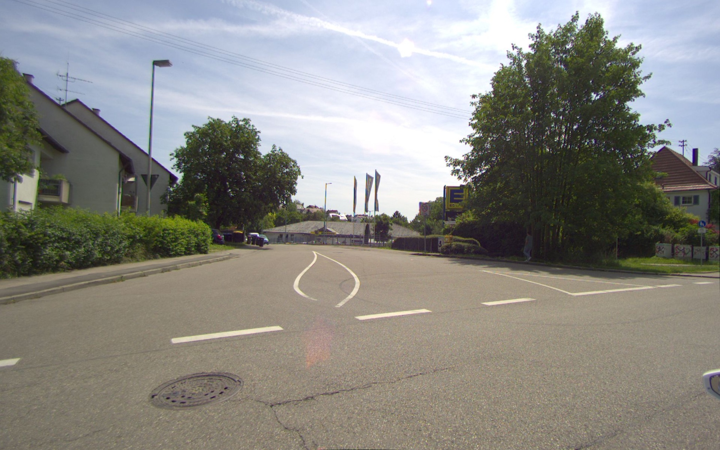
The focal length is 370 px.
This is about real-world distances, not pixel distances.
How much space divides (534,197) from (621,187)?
4.24 meters

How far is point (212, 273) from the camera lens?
11.7 m

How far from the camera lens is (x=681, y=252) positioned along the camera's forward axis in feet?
104

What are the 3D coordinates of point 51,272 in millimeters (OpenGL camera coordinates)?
(-8558, -1181, -10167)

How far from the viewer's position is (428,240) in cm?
2959

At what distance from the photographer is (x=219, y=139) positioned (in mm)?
32169

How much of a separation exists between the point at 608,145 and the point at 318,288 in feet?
76.4

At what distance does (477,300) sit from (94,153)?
27.3 metres

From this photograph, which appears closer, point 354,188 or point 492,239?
point 492,239

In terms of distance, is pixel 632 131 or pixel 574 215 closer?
pixel 632 131

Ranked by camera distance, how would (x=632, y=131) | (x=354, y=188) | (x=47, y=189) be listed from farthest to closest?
(x=354, y=188), (x=47, y=189), (x=632, y=131)

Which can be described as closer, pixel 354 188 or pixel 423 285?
pixel 423 285

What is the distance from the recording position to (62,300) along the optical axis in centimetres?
753

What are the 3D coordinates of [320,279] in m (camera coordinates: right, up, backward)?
(-1.20, -1.43, -10.52)

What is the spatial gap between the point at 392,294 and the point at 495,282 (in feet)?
13.1

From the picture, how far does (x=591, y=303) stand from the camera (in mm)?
8020

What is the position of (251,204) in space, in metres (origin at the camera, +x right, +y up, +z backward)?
(-10.02, 2.02, -33.26)

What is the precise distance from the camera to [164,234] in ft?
53.8

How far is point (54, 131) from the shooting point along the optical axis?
78.3ft

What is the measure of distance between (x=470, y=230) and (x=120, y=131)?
31.7 meters

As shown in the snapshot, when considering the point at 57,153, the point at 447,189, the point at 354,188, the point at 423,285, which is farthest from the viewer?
the point at 354,188

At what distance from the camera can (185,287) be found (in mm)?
8960

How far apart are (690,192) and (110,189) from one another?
5627cm
